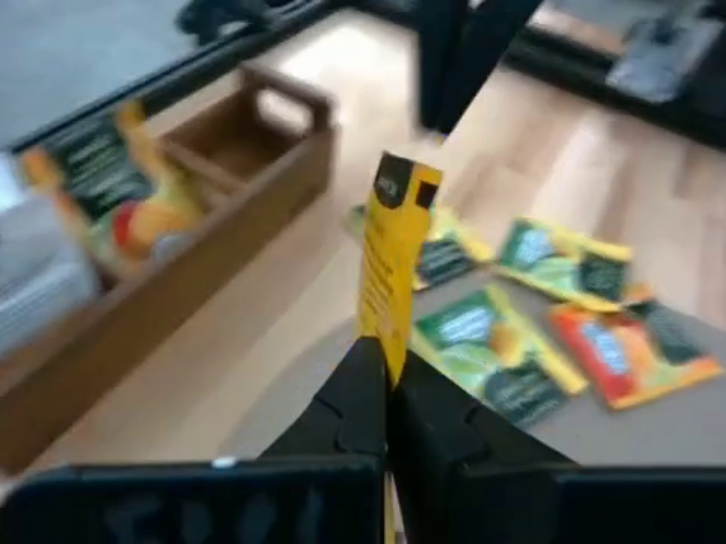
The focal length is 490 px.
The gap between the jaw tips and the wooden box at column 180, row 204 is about 8 in.
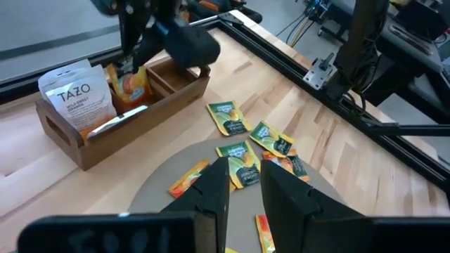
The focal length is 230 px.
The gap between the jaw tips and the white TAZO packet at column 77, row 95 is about 9 in.
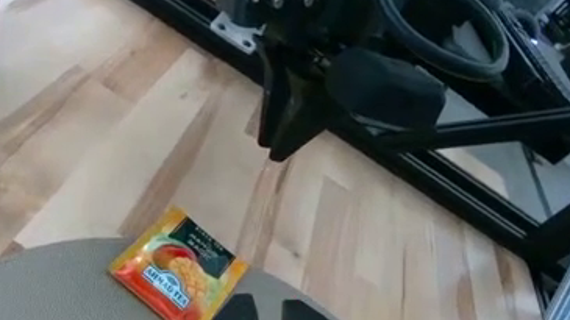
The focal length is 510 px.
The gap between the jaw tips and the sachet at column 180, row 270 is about 8 in.
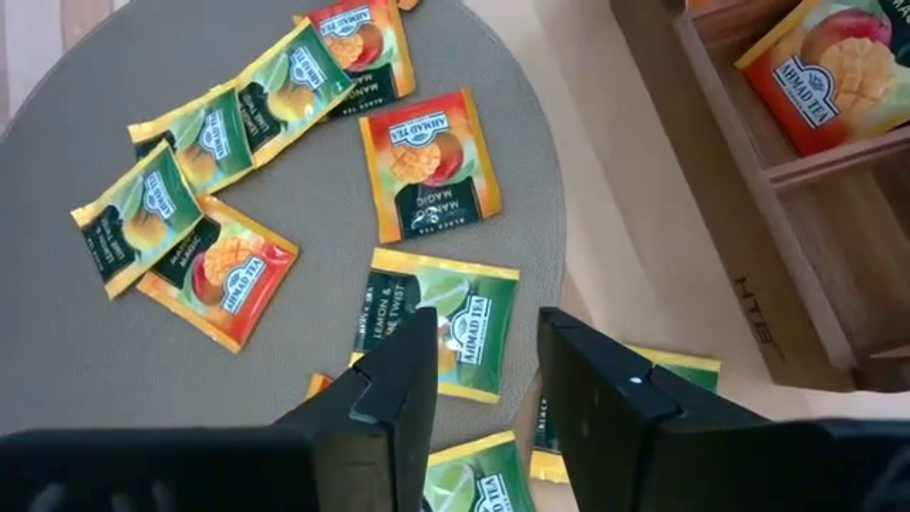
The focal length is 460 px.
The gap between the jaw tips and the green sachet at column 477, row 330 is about 4 in.
